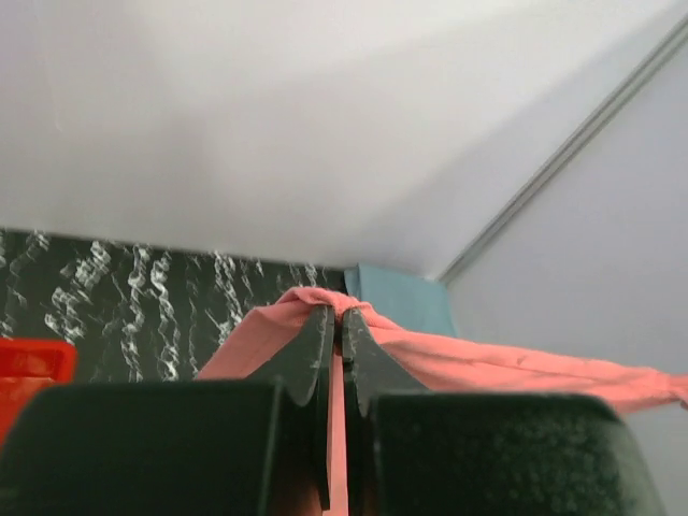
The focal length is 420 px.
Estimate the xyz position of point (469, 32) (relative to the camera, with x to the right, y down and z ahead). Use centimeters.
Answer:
(20.5, -38.1, 69.0)

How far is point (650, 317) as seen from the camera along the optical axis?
2.596ft

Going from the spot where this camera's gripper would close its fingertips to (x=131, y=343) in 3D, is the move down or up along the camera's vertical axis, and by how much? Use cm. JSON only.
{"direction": "down", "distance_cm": 11.7}

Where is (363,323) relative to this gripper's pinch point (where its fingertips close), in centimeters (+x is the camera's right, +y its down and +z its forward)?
(0.7, -0.1, -2.4)

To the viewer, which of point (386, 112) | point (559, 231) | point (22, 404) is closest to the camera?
point (22, 404)

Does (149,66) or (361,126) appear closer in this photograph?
(149,66)

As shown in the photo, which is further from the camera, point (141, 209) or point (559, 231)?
point (559, 231)

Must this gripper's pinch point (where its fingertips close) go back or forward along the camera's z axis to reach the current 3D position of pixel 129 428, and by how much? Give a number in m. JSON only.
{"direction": "back", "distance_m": 0.118}

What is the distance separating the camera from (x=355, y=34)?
2.097ft

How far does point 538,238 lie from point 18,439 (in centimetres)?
109.8

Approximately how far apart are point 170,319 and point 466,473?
0.804 meters

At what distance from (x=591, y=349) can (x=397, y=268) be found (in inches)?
19.75

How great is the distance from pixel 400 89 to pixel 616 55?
44.9 cm

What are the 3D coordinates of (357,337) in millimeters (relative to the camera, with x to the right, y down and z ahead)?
(3, 20, 109)

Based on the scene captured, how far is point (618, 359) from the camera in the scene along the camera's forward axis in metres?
0.826

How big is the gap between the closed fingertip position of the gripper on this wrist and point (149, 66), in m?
0.600

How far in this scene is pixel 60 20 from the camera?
1.715 ft

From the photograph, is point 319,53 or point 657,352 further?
point 657,352

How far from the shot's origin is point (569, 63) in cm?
79.4

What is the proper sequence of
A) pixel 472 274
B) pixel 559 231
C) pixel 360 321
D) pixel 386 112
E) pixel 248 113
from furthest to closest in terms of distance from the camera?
pixel 472 274, pixel 559 231, pixel 386 112, pixel 248 113, pixel 360 321

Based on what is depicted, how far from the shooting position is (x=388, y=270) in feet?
3.784

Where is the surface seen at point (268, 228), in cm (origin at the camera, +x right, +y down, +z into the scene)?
(-16.7, -7.3, 90.8)

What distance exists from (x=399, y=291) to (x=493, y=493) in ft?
3.356

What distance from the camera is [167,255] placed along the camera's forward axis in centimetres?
85.1

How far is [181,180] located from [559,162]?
0.830 metres

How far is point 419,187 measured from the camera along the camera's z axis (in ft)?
3.074

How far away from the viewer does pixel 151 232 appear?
832mm
